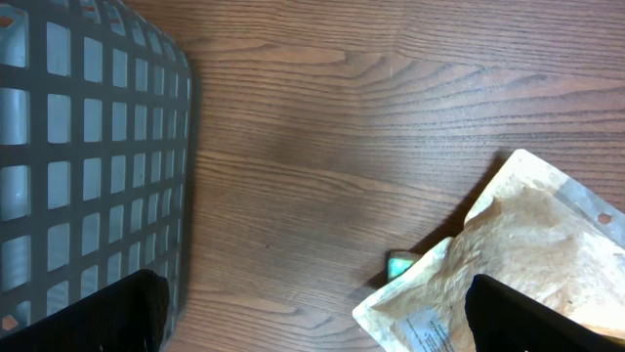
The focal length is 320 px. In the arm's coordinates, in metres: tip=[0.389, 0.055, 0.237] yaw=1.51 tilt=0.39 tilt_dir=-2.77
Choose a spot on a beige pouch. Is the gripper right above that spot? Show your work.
Beige pouch: at (541, 240)
Spot straight below the gripper: (352, 186)
Error right in the picture ≈ 0.146 m
Error up in the picture ≈ -0.024 m
Picture right, in the arm's axes = (cos(yaw), sin(yaw)) = (cos(1.51), sin(1.51)) = (0.061, 0.998)
Picture up, in the arm's axes = (-sin(yaw), cos(yaw)) = (-0.998, 0.061)
Move = error right × picture right + error up × picture up = 0.146 × (0.061, 0.998) + (-0.024) × (-0.998, 0.061) = (0.033, 0.144) m
Goal = tip + move = (0.389, 0.055) + (0.033, 0.144) = (0.422, 0.199) m
Length of the move = √(0.033² + 0.144²) = 0.148 m
Lined up (within 0.02 m)? 0.148 ≥ 0.02, so no
